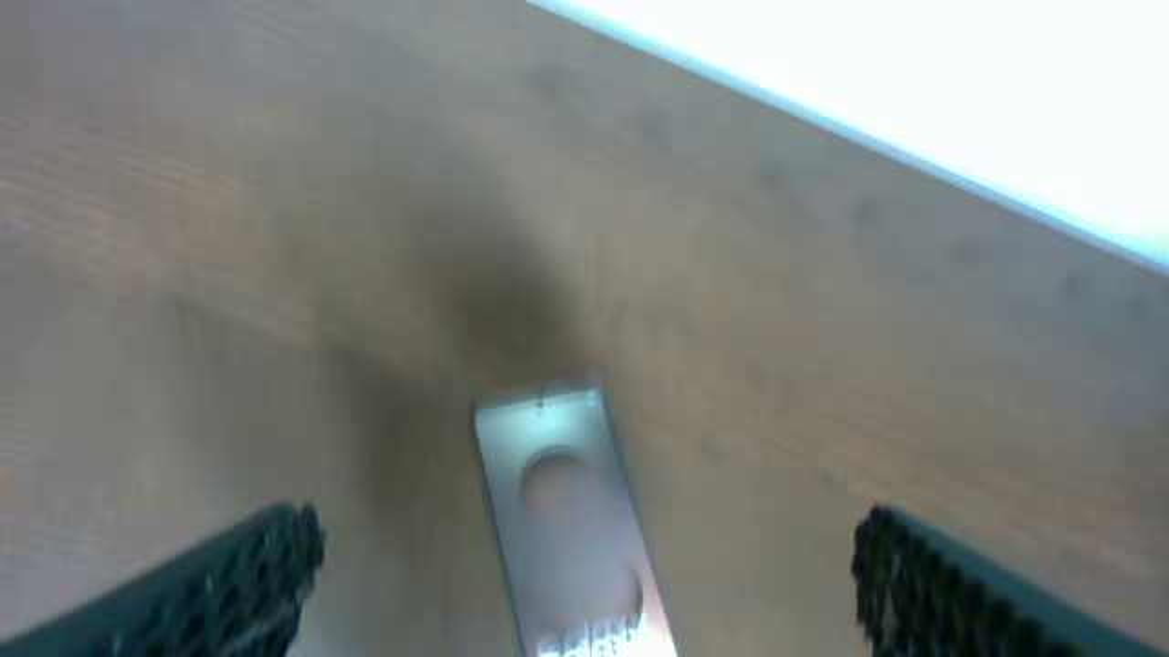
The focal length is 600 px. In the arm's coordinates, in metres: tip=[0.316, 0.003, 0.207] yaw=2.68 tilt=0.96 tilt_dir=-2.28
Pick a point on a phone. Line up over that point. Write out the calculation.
Phone: at (578, 572)
Spot straight below the gripper: (431, 594)
Offset right in the image ≈ 0.069 m
Offset up in the image ≈ 0.011 m
Image right, in the arm's axes = (cos(yaw), sin(yaw)) = (cos(2.68), sin(2.68)) = (-0.895, 0.445)
Image up, in the arm's axes = (-sin(yaw), cos(yaw)) = (-0.445, -0.895)
Move = offset right · image right + offset up · image up = 0.069 · (-0.895, 0.445) + 0.011 · (-0.445, -0.895) = (-0.067, 0.021) m
Goal = tip + move = (0.316, 0.003) + (-0.067, 0.021) = (0.249, 0.024) m
Length of the move = √((-0.067)² + 0.021²) = 0.070 m
Lined up before moving (within 0.02 m)? 0.070 ≥ 0.02, so no
